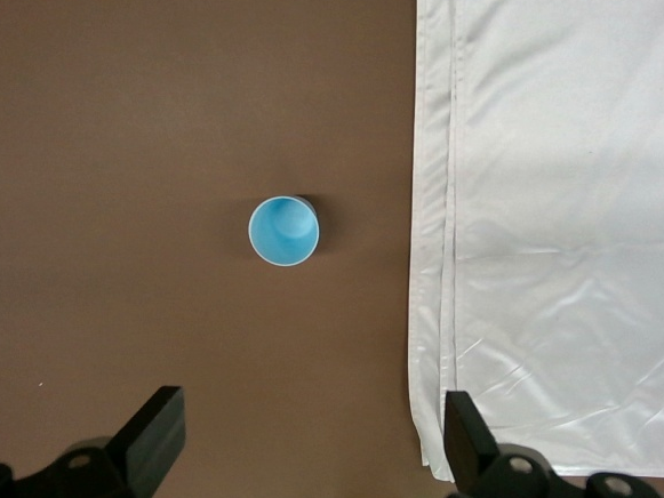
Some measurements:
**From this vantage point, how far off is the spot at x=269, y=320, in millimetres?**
594 millimetres

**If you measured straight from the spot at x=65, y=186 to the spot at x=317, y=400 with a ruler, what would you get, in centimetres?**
43.2 centimetres

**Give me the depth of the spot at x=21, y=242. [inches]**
23.0 inches

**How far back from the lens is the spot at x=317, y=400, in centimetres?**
62.0 centimetres

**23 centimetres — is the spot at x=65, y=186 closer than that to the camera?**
no

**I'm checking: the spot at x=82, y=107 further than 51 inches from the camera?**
no

